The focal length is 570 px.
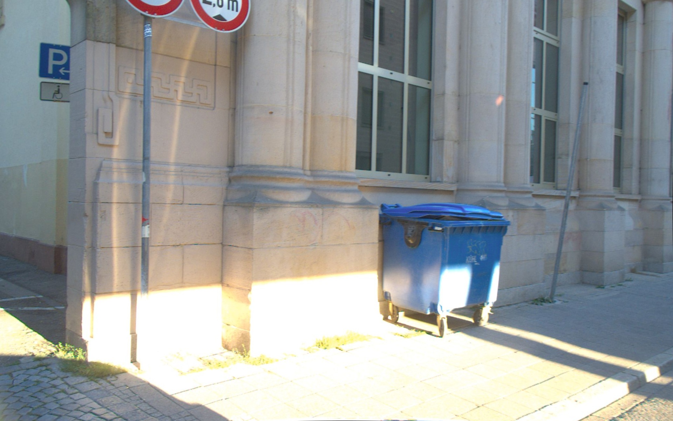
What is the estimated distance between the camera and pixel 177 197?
4.93 metres

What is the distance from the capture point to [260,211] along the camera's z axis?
491 centimetres

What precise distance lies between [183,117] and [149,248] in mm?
1210

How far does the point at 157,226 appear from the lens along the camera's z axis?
15.7ft

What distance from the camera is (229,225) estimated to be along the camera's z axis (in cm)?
528

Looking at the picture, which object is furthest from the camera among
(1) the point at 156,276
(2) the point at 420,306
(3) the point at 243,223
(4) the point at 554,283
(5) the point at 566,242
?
(4) the point at 554,283

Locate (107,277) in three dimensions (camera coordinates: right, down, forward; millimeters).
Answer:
(-1881, 536, 4529)

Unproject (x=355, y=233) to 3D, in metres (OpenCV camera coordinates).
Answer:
(0.14, 0.25, 5.73)

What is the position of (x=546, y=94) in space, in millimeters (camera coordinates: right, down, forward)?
(3639, -1911, 10067)

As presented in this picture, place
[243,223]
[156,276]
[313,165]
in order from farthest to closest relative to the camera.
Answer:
[313,165] > [243,223] > [156,276]

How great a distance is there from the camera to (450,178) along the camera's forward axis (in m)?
7.83

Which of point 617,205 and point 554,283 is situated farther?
point 617,205

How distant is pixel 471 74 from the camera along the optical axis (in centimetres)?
774

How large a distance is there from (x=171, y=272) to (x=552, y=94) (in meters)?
8.15

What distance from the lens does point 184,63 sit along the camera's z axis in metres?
5.09

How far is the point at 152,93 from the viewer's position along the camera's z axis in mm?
4843

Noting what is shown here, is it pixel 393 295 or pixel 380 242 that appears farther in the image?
pixel 393 295

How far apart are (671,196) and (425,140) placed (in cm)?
964

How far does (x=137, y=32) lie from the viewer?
4.81 meters

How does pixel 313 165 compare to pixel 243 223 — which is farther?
pixel 313 165

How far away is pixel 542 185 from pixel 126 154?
7.50 metres

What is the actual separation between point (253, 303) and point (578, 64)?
8156 mm

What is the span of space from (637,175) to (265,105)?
10.2m
